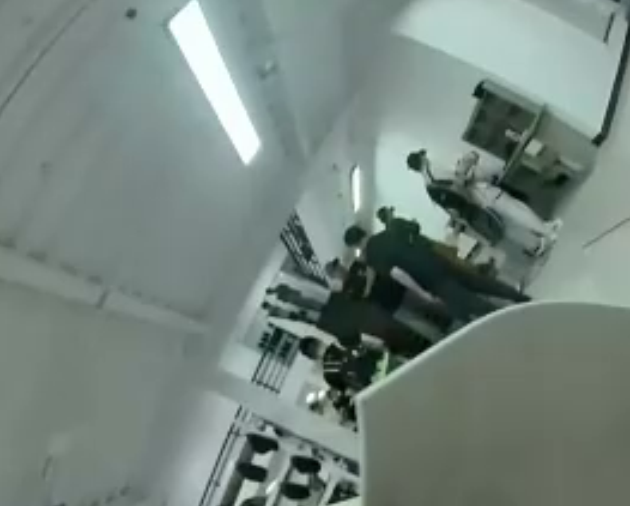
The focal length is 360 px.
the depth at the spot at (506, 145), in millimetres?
3869 mm
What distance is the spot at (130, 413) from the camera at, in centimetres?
306.7 cm
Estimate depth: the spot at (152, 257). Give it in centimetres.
285.8 cm
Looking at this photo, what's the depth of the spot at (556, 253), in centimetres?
299.5 cm
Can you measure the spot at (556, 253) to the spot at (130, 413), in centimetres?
425.0 cm
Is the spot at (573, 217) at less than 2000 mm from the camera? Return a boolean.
False
